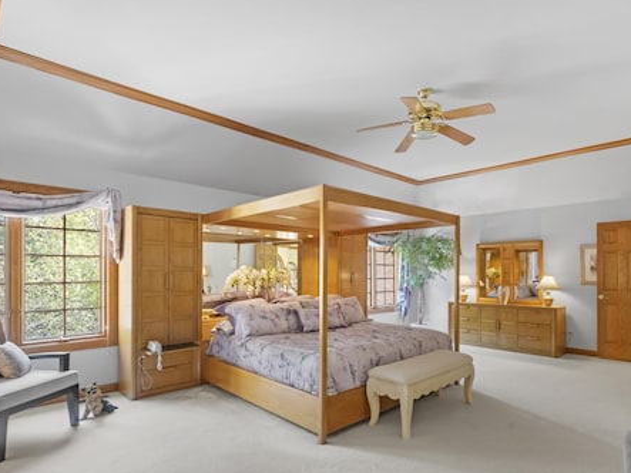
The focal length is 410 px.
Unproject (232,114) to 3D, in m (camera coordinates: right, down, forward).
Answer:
(-0.80, -1.22, 4.33)

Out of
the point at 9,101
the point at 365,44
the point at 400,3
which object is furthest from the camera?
the point at 9,101

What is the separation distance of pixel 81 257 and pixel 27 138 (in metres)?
1.29

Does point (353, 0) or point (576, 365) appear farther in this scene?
point (576, 365)

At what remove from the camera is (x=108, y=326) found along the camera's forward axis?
188 inches

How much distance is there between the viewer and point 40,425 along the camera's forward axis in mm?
3736

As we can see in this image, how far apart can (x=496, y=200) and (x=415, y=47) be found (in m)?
4.33

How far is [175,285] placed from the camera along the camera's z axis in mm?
4806

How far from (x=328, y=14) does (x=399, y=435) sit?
309cm

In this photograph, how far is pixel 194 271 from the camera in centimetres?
495

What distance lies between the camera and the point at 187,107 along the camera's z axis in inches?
165

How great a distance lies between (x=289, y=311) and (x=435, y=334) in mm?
1714

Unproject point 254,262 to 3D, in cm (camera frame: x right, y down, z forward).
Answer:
(-81, 38, 578)

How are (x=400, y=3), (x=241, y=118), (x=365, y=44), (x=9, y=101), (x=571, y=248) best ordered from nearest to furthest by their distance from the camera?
(x=400, y=3)
(x=365, y=44)
(x=9, y=101)
(x=241, y=118)
(x=571, y=248)

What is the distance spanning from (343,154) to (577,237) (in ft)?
12.7

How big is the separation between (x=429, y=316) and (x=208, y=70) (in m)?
6.14

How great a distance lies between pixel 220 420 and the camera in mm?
3649

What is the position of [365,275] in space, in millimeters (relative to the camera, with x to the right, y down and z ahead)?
(905, 697, 7039)

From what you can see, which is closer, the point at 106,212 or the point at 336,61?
the point at 336,61

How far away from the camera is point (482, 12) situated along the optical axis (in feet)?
8.26

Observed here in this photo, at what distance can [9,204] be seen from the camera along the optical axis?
13.7 feet

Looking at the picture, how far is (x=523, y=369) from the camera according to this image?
4973 mm

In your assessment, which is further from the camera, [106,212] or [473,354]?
[473,354]
